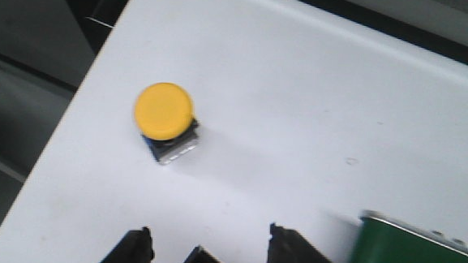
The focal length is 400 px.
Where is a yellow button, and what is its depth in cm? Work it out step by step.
Location: (164, 114)
Edges: (135, 111), (192, 111)
Apparent span = 192 − 135 = 57 px
Real span ≈ 3.6 cm
Depth = focal length × real span ÷ apparent span = 400 × 3.6 ÷ 57 = 25.3 cm
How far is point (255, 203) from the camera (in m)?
0.313
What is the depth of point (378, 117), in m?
0.328
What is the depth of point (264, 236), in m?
0.307
